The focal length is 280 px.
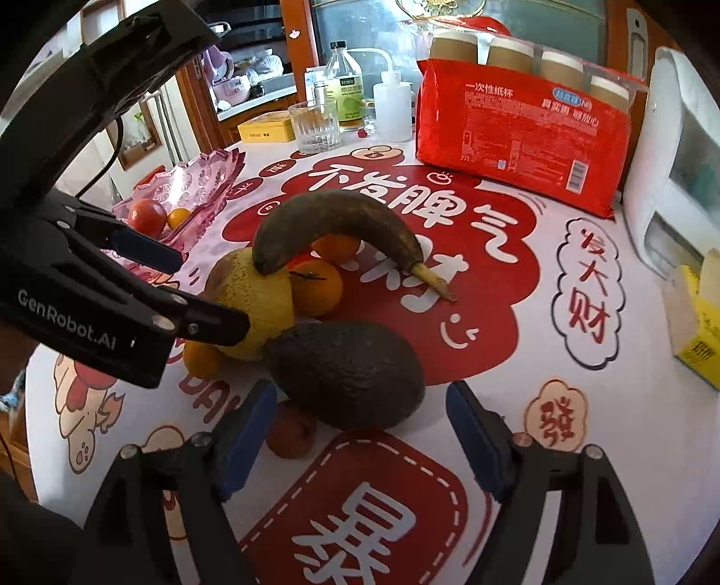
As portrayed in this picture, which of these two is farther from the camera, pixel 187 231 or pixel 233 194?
pixel 233 194

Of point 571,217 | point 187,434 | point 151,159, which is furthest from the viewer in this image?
point 151,159

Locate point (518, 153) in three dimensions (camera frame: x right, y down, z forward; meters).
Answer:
(0.187, -0.186, 0.249)

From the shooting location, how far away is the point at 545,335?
0.168 meters

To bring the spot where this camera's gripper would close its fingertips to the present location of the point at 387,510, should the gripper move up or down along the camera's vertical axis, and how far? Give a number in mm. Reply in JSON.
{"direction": "down", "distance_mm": 70}

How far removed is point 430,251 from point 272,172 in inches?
11.62

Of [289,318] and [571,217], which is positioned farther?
[571,217]

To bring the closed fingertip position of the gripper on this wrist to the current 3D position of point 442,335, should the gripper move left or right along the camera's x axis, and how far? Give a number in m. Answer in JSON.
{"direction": "right", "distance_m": 0.053}

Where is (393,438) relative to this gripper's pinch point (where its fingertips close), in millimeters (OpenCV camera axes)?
(17, 36, 13)

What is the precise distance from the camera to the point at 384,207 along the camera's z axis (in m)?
0.187

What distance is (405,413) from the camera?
118mm

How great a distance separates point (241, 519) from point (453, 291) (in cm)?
21.3

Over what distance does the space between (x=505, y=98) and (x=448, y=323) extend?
0.265 meters

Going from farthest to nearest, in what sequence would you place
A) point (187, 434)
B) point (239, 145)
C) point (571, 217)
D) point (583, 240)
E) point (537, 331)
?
point (239, 145) → point (571, 217) → point (583, 240) → point (537, 331) → point (187, 434)

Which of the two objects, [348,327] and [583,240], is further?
[583,240]

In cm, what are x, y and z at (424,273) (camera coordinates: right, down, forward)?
(4.8, -2.7, 20.2)

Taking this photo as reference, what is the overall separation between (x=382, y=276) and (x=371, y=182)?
0.162 metres

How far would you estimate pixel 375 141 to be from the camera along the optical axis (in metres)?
0.412

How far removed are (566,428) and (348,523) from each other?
0.142 metres

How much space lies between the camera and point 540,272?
0.668 feet

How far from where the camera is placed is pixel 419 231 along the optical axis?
24.5cm

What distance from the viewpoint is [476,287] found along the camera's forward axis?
0.656ft

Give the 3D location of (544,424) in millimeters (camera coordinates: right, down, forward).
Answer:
(113, 70, 132)

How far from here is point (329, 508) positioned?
12.0 cm

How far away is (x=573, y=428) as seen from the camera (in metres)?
0.125

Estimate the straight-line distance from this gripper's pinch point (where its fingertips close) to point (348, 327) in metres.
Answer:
0.029

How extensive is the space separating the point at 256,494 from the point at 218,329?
101mm
